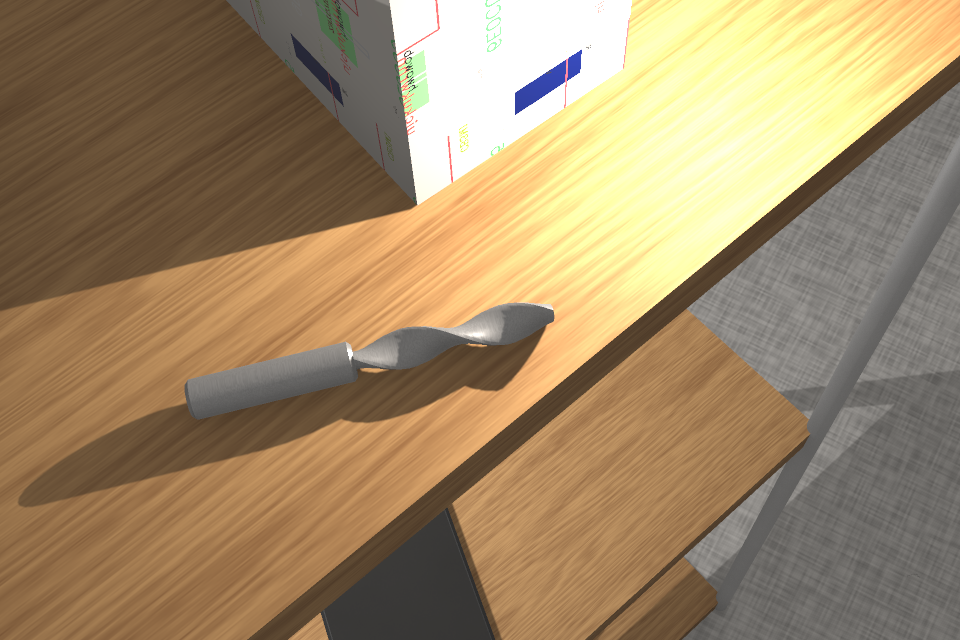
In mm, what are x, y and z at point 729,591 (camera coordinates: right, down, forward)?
(175, 190, 835)

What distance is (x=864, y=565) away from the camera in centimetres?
89.4

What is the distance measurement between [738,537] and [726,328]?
7.09 inches

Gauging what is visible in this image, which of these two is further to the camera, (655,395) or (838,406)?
(655,395)

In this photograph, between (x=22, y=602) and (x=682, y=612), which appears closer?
(x=22, y=602)

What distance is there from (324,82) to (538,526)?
1.086 ft

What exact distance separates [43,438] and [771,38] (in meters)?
0.20

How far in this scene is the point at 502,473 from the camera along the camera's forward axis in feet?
1.92

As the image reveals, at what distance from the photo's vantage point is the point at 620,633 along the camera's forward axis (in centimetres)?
85.8

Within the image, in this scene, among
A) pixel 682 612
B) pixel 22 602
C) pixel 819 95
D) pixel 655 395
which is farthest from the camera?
pixel 682 612

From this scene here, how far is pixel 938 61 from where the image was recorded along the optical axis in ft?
0.99

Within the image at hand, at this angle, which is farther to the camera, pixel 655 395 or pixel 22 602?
pixel 655 395

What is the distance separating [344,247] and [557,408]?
0.205 feet

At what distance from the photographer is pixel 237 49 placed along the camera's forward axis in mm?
311

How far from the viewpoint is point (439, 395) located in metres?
0.26

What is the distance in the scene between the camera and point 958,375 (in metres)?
0.97

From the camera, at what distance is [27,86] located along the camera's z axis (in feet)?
1.01

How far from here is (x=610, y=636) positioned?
0.86 metres

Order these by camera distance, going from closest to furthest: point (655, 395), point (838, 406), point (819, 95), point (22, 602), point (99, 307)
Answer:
1. point (22, 602)
2. point (99, 307)
3. point (819, 95)
4. point (838, 406)
5. point (655, 395)

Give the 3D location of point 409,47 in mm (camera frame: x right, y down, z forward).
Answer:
(-14, -54, 238)

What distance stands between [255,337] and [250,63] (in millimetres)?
80

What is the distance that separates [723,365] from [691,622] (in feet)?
1.04

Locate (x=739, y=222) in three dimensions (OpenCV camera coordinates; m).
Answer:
(0.061, -0.023, 0.281)
